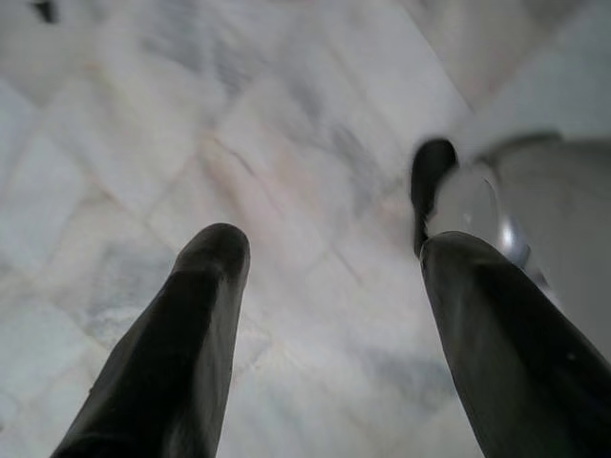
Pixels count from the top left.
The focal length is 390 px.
In this image, the depth of pixel (326, 14) is roughly 0.58 meters.
Pixel (418, 163) is at a depth of 0.59 meters.
In camera coordinates, pixel (73, 231) has a depth of 0.69 meters.
Pixel (388, 89) has a depth from the camera of 0.58 meters.
The camera is separated from pixel (141, 155) by 0.65 meters.
Looking through the camera, pixel (243, 33) is about 0.60 meters away.
In this image, the depth of pixel (418, 428) is roughly 0.65 meters.
